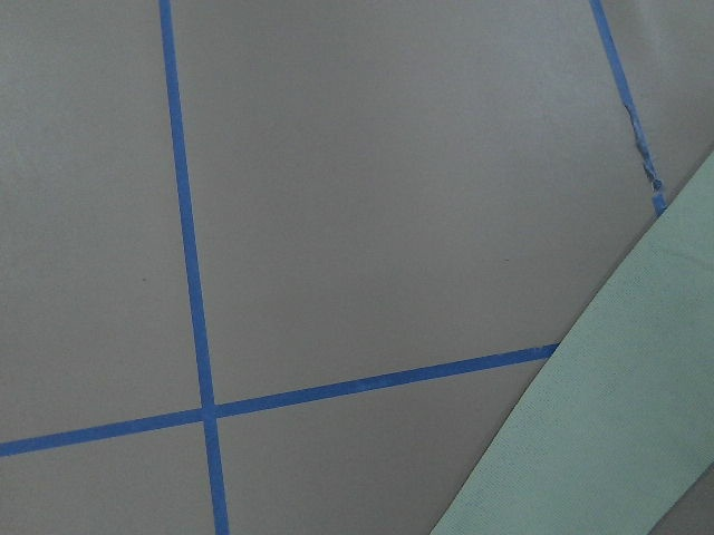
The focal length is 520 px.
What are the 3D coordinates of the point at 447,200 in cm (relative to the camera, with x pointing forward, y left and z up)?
(44.5, -7.7, 6.1)

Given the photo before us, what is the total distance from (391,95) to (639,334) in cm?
29.3

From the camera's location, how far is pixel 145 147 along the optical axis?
0.444 m

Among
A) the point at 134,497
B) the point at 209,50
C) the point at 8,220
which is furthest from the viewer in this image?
the point at 209,50

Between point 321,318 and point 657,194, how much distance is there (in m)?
0.312

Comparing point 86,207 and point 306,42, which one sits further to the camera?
point 306,42

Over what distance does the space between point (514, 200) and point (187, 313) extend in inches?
11.40

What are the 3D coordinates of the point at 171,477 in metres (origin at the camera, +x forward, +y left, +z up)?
(0.390, 0.140, -0.156)

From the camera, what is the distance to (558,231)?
44.3cm

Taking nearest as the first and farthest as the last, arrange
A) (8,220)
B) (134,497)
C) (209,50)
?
(134,497) → (8,220) → (209,50)

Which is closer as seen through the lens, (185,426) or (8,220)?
(185,426)

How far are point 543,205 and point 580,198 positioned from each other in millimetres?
34

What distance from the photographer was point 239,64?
46.4 centimetres

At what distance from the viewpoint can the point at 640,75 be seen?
47.8 centimetres

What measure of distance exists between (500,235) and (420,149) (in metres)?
0.102

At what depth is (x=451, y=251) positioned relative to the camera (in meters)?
0.436

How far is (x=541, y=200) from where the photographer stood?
448mm

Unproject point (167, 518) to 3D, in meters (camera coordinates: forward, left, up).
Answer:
(0.384, 0.141, -0.185)

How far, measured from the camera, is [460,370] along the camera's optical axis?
41.6 cm

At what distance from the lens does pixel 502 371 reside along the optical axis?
1.367 ft

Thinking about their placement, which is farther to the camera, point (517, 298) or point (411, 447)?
point (517, 298)

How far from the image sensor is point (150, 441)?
39.5cm

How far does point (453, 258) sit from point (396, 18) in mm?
232
